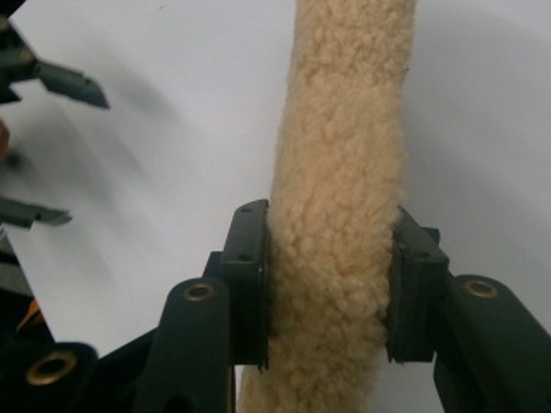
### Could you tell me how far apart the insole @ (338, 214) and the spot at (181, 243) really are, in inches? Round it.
7 inches

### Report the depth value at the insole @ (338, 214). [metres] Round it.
0.08 metres

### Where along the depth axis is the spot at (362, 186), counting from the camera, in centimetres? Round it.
8 centimetres

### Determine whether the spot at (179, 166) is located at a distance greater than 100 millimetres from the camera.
Yes

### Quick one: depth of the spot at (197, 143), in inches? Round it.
10 inches

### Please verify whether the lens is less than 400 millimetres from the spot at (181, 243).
Yes

